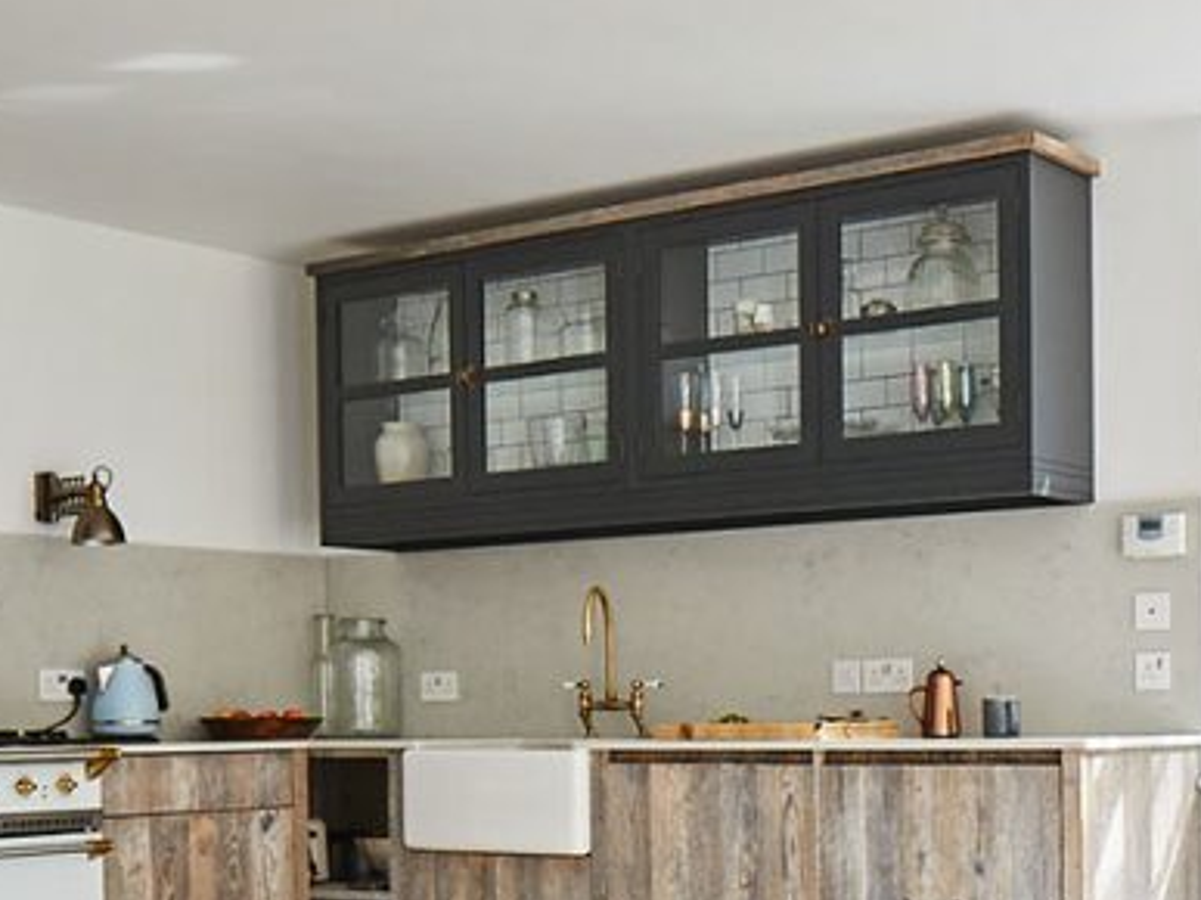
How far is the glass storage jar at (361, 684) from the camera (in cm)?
643.0
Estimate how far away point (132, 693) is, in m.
5.67
